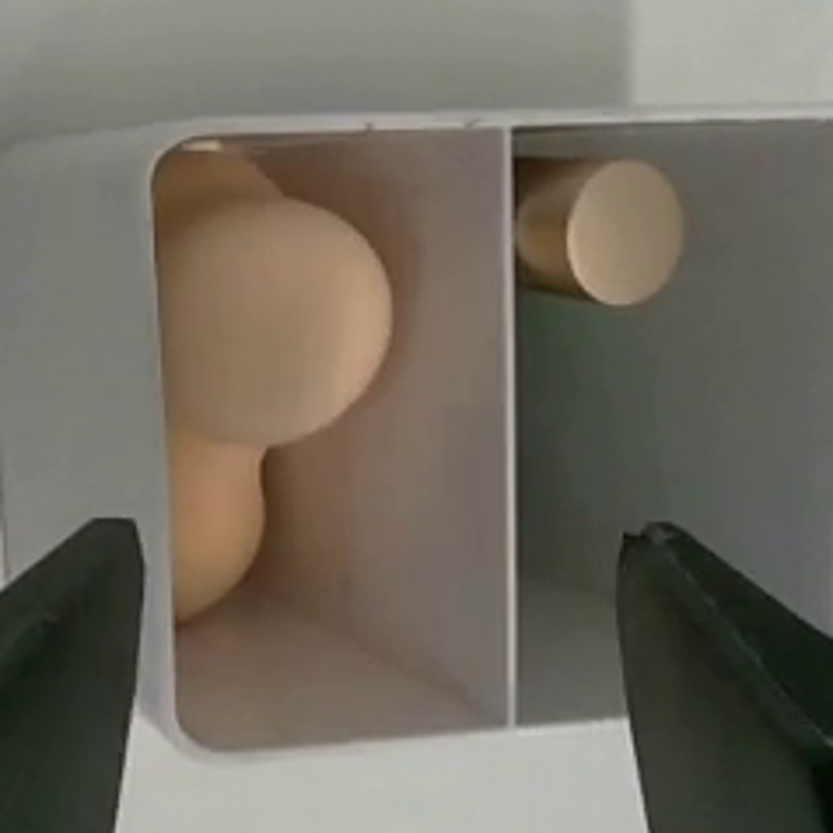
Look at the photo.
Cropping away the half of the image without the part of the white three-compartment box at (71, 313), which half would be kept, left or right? Left.
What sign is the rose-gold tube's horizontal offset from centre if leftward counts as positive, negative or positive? Negative.
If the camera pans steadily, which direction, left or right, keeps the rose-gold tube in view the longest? Right.
